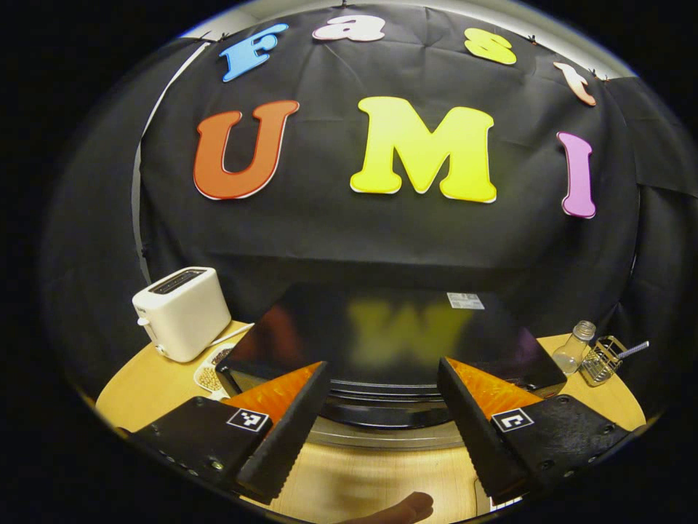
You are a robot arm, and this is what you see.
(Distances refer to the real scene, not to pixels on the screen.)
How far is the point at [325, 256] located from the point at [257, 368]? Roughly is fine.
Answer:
Approximately 35 cm.
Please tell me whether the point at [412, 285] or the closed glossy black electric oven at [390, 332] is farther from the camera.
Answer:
The point at [412, 285].
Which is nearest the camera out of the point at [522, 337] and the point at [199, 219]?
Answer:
The point at [522, 337].
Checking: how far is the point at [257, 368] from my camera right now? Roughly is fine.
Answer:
Approximately 16 cm.
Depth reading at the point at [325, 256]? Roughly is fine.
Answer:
Approximately 50 cm.
